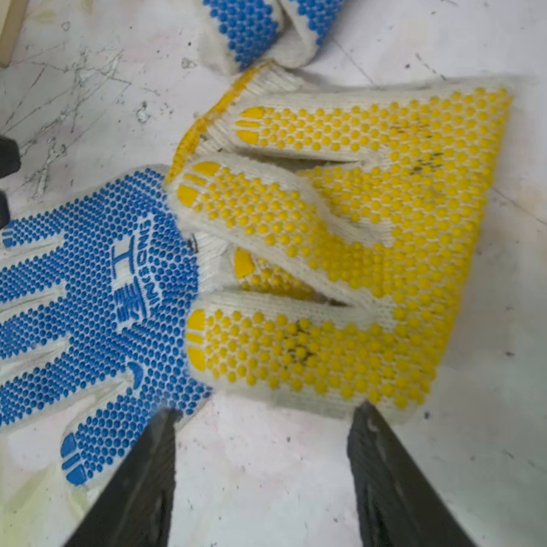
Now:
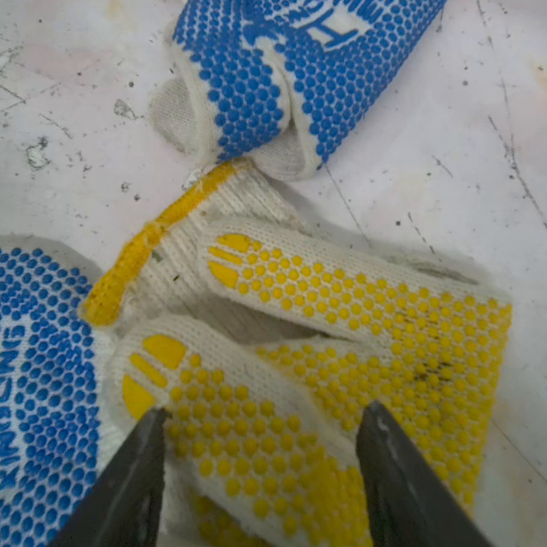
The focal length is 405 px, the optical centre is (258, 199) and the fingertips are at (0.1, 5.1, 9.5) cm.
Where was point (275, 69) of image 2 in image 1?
out of view
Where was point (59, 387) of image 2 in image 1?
[172, 249]
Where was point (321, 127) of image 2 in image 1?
[307, 6]
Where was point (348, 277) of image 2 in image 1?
[345, 112]
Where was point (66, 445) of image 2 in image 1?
[182, 284]
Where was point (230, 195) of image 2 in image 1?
[254, 87]
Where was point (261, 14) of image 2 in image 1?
out of view
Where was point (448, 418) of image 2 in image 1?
[440, 193]
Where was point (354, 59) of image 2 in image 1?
out of view
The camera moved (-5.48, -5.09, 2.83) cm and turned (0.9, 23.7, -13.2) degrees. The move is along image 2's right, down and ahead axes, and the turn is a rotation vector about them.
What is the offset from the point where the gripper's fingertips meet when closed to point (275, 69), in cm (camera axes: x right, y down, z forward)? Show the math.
In image 1: out of view, so can't triangulate
Estimated depth ≈ 13.3 cm
Right of the camera ≈ 0.5 cm
Down from the camera ≈ -4.0 cm
From the fingertips = (right, down, depth) - fingertips = (0.5, -4.0, 13.3) - (0.1, 5.1, 9.5) = (0.4, -9.1, 3.8) cm
Would the fingertips close on that exact spot? no
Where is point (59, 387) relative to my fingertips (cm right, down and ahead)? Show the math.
In image 1: (172, 249)
Lens distortion: small
With the camera's turn undone = (172, 249) rotated by (-0.9, -23.7, 13.2) degrees = (-45, 219)
Parallax in y = 219 - 387 = -168 px
Pixels from centre = 219 - 199 = 20 px
Depth = (focal length · move down - pixels from centre · move ahead) / parallax = (405 · (-5.09) - 20 · 2.83) / (-168) = (-2061.45 - 56.6) / (-168) = -2118.05 / (-168) = 12.6 cm
Right of the camera ≈ -6.2 cm
Down from the camera ≈ 5.5 cm
From the fingertips = (right, down, depth) - fingertips = (-6.2, 5.5, 12.6) - (0.1, 5.1, 9.5) = (-6.3, 0.4, 3.1) cm
Would the fingertips close on that exact spot? no
